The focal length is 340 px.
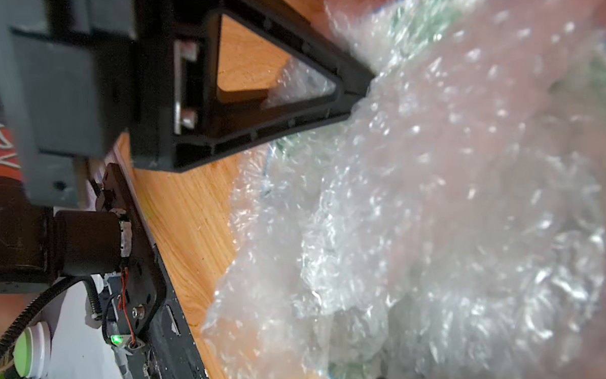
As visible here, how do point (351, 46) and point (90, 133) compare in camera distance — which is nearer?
point (90, 133)

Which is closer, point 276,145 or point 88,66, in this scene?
point 88,66

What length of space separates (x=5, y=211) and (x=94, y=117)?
28.4 cm

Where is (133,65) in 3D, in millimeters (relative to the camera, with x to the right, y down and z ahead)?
(-50, -34, 104)

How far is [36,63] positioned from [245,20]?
0.055 metres

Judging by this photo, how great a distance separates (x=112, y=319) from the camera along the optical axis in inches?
14.74

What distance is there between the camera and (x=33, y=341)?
566 mm

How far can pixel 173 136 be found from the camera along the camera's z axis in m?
0.115

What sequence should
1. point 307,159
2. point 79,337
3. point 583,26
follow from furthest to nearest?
point 79,337 > point 307,159 > point 583,26

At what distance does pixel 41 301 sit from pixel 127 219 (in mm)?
104

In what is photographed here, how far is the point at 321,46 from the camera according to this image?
11.7cm

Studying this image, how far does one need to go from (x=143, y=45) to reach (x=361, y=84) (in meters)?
0.072

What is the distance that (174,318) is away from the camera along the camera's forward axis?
12.41 inches

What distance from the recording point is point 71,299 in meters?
0.522

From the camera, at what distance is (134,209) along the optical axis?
1.278 ft

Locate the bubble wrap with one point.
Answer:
[443,223]

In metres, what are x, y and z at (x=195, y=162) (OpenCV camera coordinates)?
(-0.038, -0.009, 0.124)

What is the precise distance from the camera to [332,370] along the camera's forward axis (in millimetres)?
108
